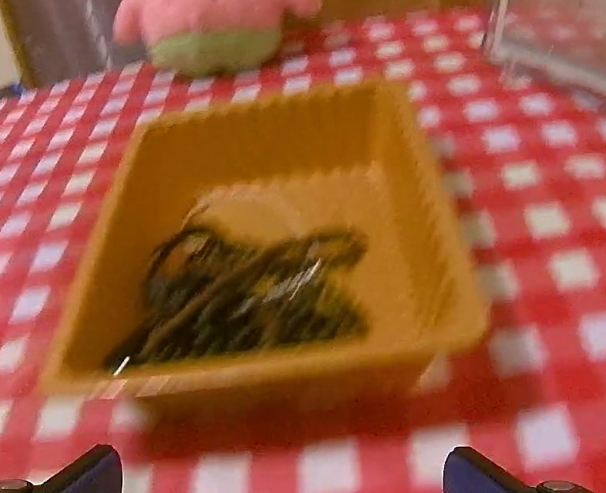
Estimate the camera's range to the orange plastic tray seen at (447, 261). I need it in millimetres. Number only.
276

